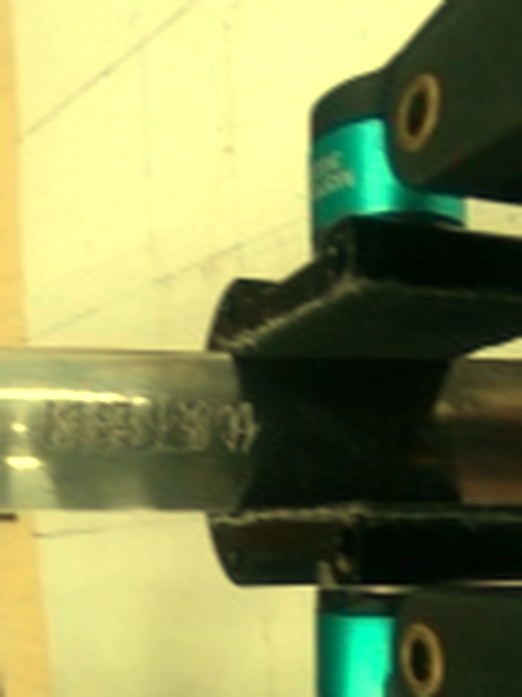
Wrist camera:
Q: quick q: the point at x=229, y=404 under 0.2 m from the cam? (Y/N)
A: Y.
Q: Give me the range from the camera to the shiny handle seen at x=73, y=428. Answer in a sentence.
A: In this image, the depth of the shiny handle seen at x=73, y=428 is roughly 0.098 m.
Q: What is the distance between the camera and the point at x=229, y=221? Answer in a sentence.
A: From the lens, the point at x=229, y=221 is about 0.431 m away.
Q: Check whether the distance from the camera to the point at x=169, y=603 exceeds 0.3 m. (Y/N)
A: Y.
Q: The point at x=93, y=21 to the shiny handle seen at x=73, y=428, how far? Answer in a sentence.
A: The distance from the point at x=93, y=21 to the shiny handle seen at x=73, y=428 is 0.486 m.
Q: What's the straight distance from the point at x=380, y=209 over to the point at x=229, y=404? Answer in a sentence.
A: A straight line from the point at x=380, y=209 to the point at x=229, y=404 would be 0.029 m long.
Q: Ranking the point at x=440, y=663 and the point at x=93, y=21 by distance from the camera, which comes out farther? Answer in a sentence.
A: In terms of distance to the camera, between the point at x=440, y=663 and the point at x=93, y=21 the larger belongs to the point at x=93, y=21.
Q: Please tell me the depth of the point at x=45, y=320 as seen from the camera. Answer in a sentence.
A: The point at x=45, y=320 sits 0.556 m from the camera.
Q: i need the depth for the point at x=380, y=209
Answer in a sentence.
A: The scene depth at the point at x=380, y=209 is 0.082 m.
